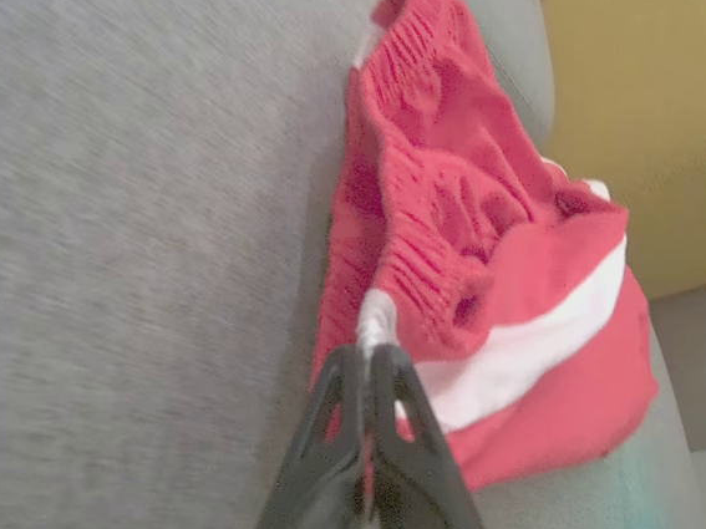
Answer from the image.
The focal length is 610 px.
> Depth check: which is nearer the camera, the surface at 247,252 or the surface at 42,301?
The surface at 42,301
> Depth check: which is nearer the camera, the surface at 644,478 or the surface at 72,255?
The surface at 72,255
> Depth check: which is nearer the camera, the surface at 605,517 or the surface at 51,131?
The surface at 51,131
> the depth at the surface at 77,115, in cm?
14.1 cm
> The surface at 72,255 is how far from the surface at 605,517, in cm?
34.2 cm
